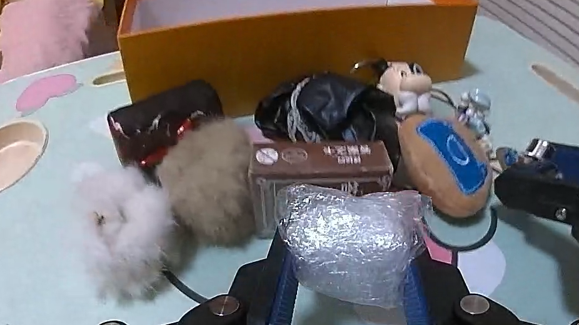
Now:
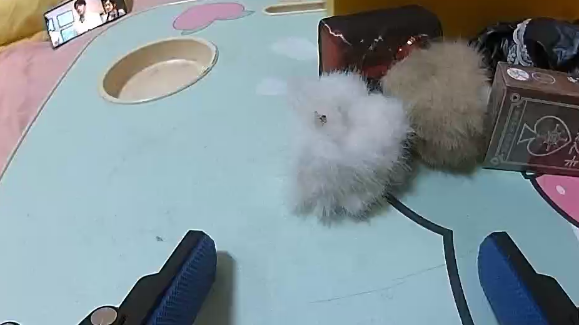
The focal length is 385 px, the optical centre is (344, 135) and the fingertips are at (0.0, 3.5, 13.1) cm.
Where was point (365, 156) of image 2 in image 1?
[132, 252]
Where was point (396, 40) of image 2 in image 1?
[176, 122]
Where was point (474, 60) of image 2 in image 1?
[235, 139]
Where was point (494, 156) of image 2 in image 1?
[264, 228]
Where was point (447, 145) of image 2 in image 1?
[209, 229]
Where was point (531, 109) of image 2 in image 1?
[281, 189]
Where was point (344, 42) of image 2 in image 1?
[123, 135]
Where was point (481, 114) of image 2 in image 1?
[237, 198]
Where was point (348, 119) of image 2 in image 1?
[123, 214]
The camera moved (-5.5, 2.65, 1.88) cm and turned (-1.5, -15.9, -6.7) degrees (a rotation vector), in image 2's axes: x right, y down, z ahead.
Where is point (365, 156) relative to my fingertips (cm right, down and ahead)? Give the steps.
Same point in image 1: (132, 252)
Lens distortion: too large to triangulate
Depth ≈ 12.7 cm
Right of the camera = (x − centre x) × depth / focal length = (365 − 344) × 12.7 / 385 = 0.7 cm
Down from the camera = (y − centre y) × depth / focal length = (156 − 135) × 12.7 / 385 = 0.7 cm
From the fingertips = (right, down, depth) − fingertips = (0.7, 0.7, 12.7) − (0.0, 3.5, 13.1) = (0.7, -2.8, -0.4) cm
Between the fingers? no
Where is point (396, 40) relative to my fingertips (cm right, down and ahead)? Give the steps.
Same point in image 1: (176, 122)
Lens distortion: too large to triangulate
Depth ≈ 17.1 cm
Right of the camera = (x − centre x) × depth / focal length = (396 − 344) × 17.1 / 385 = 2.3 cm
Down from the camera = (y − centre y) × depth / focal length = (40 − 135) × 17.1 / 385 = -4.2 cm
From the fingertips = (right, down, depth) − fingertips = (2.3, -4.2, 17.1) − (0.0, 3.5, 13.1) = (2.3, -7.7, 4.0) cm
Between the fingers? no
